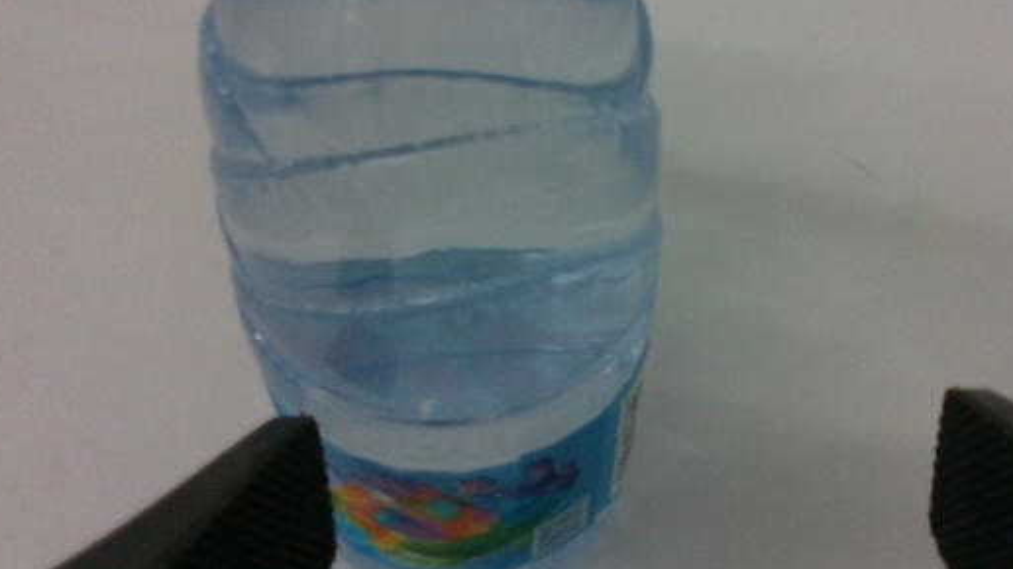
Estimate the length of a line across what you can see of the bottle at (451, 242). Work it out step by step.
True size ~ 11.5 cm
Edge pixels: (226, 242), (658, 242)
Size in pixels = 658 - 226 = 432 px
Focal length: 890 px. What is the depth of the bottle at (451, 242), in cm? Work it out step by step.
Distance = focal length * true size / size in pixels = 890 * 11.5 / 432 = 23.7 cm
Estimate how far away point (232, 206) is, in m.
0.242
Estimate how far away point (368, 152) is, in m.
0.262
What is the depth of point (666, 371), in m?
0.213
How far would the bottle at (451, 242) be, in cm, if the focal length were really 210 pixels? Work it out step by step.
Distance = focal length * true size / size in pixels = 210 * 11.5 / 432 = 5.6 cm
